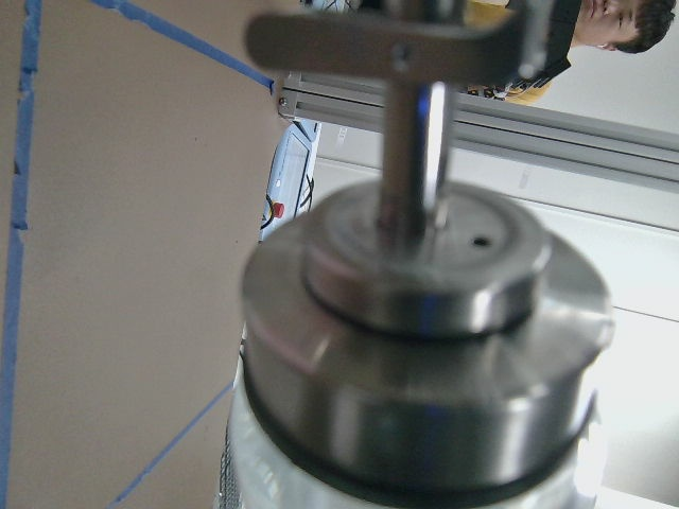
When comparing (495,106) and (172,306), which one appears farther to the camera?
(495,106)

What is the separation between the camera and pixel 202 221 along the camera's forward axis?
47.5cm

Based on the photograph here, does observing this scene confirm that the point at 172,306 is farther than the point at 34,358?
Yes

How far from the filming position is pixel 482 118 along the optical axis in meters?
0.554

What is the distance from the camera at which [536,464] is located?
12.9cm

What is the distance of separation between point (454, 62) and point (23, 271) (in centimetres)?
26.0

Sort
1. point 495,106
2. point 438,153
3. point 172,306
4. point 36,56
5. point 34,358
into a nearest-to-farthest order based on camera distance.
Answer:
point 438,153 → point 36,56 → point 34,358 → point 172,306 → point 495,106

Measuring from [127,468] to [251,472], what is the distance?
1.185 ft

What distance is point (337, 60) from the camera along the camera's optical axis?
11.3 centimetres

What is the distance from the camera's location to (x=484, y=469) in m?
0.122

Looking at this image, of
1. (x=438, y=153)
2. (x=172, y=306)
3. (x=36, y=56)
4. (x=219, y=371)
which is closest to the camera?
(x=438, y=153)

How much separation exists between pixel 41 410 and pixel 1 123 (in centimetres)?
18.1

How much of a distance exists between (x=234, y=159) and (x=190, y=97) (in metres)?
0.125

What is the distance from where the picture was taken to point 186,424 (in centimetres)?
55.9

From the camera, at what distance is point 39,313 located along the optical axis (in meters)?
0.287

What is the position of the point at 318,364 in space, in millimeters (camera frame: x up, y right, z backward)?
(-28, -5, -121)

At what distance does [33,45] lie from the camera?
23.9 centimetres

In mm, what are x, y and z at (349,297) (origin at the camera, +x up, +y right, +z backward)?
(-12, 2, -128)

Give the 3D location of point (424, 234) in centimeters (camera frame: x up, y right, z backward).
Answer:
(0.5, 2.4, -14.0)

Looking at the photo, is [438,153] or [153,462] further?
[153,462]

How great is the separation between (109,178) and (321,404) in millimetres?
263

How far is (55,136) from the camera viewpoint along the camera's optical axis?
267mm
